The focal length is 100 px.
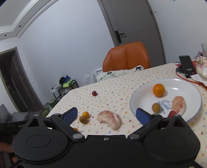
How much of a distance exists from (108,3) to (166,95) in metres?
1.779

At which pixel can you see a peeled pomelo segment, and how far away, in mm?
(110, 119), 253 mm

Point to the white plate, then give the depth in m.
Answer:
(142, 95), 0.288 m

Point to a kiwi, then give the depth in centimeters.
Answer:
(156,107), 21.6 centimeters

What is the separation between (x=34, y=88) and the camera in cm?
216.2

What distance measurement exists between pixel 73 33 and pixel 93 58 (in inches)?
25.16

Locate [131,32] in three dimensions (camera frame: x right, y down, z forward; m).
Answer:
(0.425, -0.908, 1.446)

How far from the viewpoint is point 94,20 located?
143.7cm

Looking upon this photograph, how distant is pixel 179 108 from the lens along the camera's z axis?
17.5 cm

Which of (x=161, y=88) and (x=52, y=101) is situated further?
(x=52, y=101)

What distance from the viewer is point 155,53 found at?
1.527m

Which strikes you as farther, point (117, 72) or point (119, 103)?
point (117, 72)

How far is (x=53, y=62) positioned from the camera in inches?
74.86

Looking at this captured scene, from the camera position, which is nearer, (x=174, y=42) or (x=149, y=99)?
(x=149, y=99)

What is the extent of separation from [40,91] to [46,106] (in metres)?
0.468

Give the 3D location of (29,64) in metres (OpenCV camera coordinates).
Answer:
(-2.135, -0.599, 2.002)

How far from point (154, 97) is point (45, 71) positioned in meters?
2.435

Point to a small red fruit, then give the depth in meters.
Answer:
(171,113), 0.173 meters

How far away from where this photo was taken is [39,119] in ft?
0.224

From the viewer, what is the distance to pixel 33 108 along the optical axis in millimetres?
2330

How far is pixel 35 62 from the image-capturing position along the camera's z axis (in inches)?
77.17
